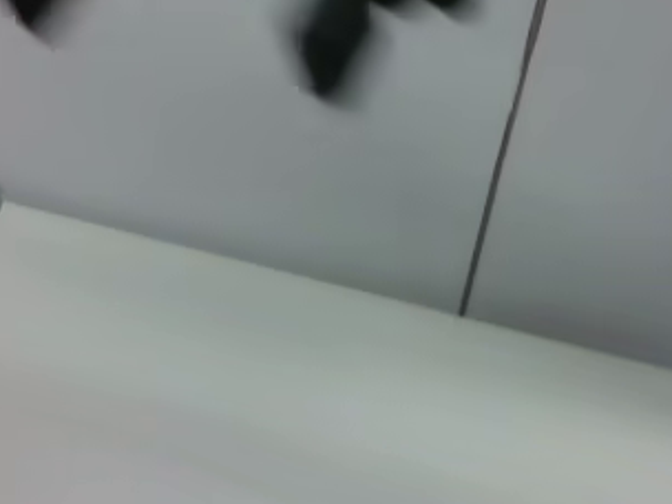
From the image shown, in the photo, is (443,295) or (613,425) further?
(443,295)

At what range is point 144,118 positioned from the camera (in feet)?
2.95

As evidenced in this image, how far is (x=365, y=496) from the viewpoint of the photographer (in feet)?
2.06

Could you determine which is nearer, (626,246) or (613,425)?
(613,425)

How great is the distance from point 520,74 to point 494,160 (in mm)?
58

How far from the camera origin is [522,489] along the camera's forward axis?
0.67 meters

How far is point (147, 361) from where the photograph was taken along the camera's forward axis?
716 millimetres

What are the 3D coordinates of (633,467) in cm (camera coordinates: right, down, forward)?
(15.7, 11.5, 72.2)

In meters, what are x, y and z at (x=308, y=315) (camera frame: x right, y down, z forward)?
(-0.017, 0.039, 0.829)

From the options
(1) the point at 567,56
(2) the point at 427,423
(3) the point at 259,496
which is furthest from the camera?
(1) the point at 567,56

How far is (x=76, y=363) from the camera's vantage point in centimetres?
69.8

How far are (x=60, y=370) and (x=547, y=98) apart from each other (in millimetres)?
358

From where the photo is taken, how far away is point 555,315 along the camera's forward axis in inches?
35.26

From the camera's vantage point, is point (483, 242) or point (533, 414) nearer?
point (533, 414)

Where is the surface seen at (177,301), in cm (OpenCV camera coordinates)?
(-9.5, 3.0, 80.5)

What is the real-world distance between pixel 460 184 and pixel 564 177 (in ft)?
0.22

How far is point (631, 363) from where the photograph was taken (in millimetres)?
868

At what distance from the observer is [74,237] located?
0.87 meters

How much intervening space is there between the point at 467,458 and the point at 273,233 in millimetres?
272

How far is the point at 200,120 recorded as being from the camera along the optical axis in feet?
2.93

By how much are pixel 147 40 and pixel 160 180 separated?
3.70 inches

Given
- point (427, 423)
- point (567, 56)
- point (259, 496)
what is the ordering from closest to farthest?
point (259, 496)
point (427, 423)
point (567, 56)

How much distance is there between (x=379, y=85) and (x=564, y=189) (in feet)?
0.45
